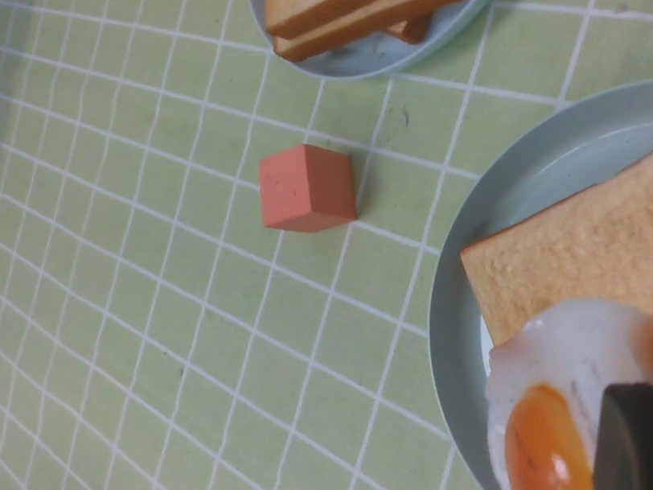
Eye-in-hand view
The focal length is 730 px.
Tell me the distance between the camera and the spot at 178,2.

50.8 cm

quick check: the spot at 263,41 or the spot at 635,125 closer to cam?

The spot at 635,125

Let me know the depth of the spot at 244,319.

42.9 cm

Next, the distance between the spot at 635,125 and the spot at 253,483.

27.4 cm

